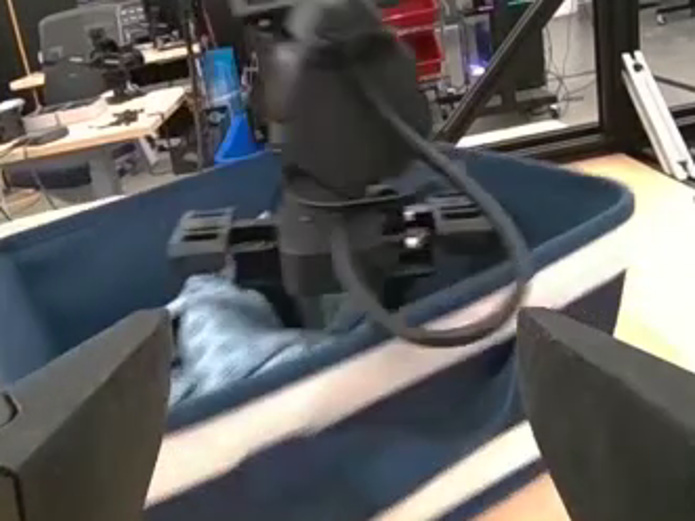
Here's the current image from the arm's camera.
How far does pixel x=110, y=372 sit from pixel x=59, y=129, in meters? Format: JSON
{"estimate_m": 2.230}

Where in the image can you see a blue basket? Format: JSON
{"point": [557, 209]}

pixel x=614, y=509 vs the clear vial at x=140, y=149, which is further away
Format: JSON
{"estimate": null}

